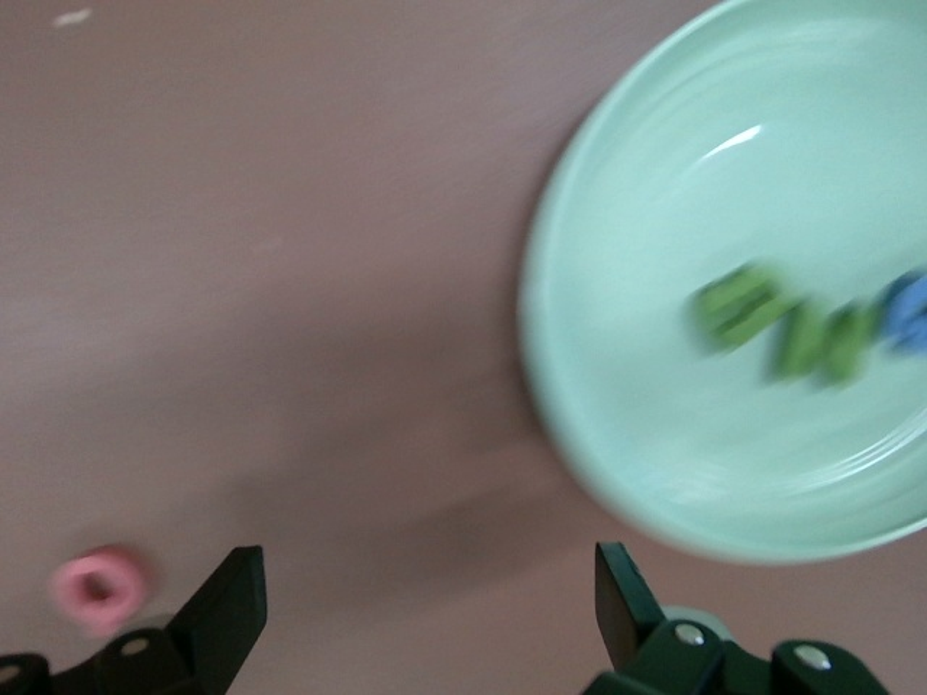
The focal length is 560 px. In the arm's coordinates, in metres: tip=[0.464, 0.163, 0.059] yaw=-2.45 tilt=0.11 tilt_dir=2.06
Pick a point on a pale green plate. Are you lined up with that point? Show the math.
Pale green plate: at (625, 433)
Where the gripper would land: (441, 460)
Gap right in the image ≈ 0.070 m
Gap up in the image ≈ 0.016 m
Image right, in the arm's axes = (cos(yaw), sin(yaw)) = (cos(-2.45), sin(-2.45)) = (-0.770, -0.638)
Image up, in the arm's axes = (-sin(yaw), cos(yaw)) = (0.638, -0.770)
Move = gap right × image right + gap up × image up = 0.070 × (-0.770, -0.638) + 0.016 × (0.638, -0.770) = (-0.044, -0.057) m
New position = tip + move = (0.464, 0.163) + (-0.044, -0.057) = (0.420, 0.106) m
Distance to move = √((-0.044)² + (-0.057)²) = 0.072 m
Lined up (within 0.02 m)? 0.072 ≥ 0.02, so no
